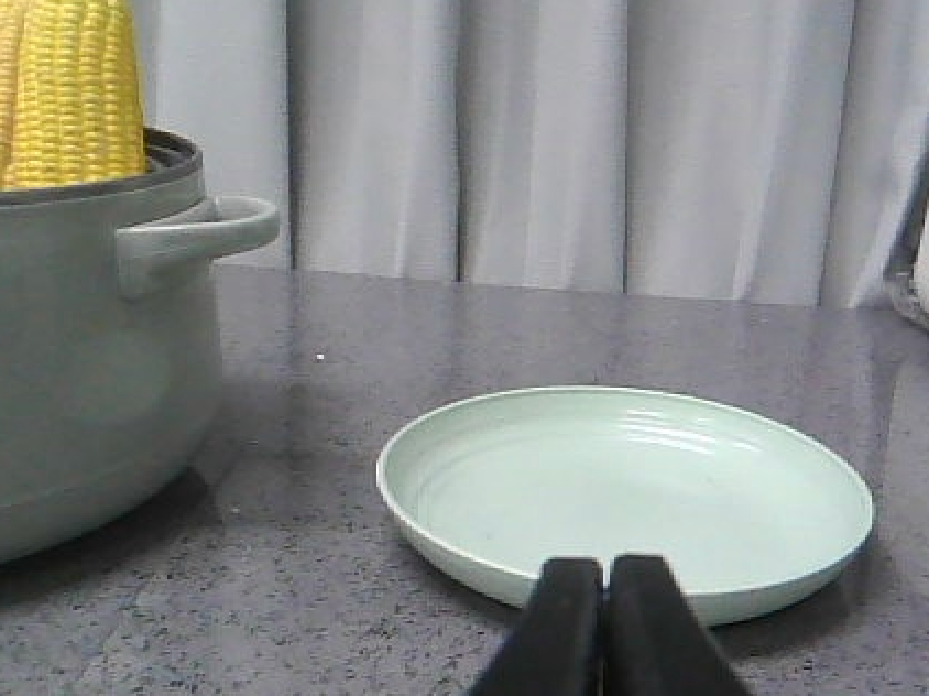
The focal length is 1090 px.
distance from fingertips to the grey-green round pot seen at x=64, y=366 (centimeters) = 29.6
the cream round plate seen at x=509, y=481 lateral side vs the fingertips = left
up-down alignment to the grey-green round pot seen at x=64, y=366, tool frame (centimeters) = 5.7 down
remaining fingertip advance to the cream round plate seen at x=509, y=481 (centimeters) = 32.1
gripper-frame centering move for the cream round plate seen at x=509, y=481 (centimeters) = 4.0 left, 14.6 down
